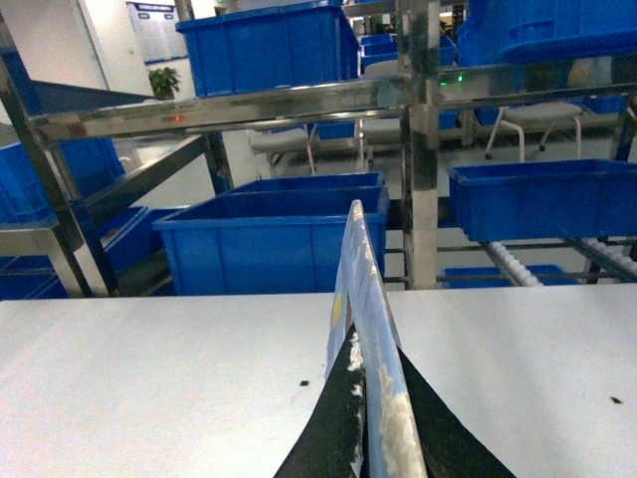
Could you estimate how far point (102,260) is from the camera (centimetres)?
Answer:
80.4
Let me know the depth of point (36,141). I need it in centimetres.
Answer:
68.2
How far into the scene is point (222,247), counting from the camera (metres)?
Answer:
0.807
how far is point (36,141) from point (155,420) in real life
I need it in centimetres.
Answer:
51.9
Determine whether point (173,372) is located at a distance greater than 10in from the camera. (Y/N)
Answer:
Y
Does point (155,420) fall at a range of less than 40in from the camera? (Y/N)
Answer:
Y
